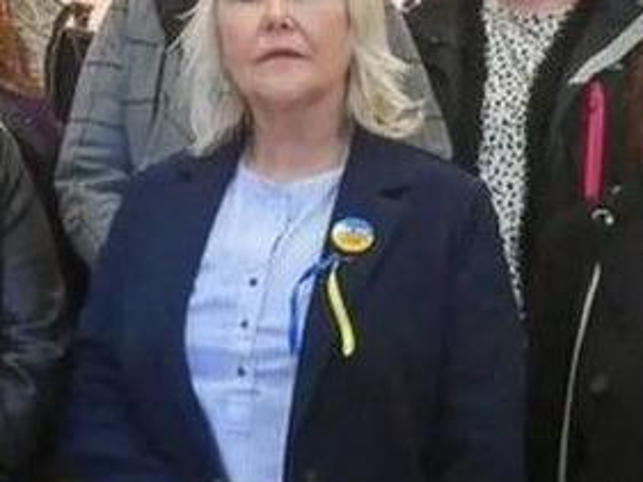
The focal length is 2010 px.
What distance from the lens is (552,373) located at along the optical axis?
3296 mm

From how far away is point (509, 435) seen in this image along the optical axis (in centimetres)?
298

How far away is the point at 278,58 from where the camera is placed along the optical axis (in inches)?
118

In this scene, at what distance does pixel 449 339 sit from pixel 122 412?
518 mm

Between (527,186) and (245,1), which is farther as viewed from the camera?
(527,186)

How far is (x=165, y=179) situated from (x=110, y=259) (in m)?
0.15

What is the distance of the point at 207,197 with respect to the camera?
121 inches

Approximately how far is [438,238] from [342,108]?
27cm

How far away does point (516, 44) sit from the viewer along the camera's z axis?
4.36 m

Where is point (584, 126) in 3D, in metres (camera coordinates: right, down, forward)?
(0.51, -0.22, 3.95)

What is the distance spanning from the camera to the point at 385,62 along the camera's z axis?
10.1ft

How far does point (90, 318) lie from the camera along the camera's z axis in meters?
3.12

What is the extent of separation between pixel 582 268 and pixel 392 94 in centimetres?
46

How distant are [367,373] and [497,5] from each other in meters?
1.72

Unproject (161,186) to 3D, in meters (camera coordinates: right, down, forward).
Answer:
(-0.25, -0.09, 3.13)

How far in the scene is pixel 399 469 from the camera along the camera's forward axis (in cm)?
296

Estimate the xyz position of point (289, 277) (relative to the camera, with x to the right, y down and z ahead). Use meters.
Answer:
(-0.05, 0.05, 2.99)

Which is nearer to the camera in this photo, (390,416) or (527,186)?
(390,416)

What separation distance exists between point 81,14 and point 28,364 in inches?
68.2

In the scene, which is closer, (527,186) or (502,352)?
(502,352)

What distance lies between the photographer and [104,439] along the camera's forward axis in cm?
307
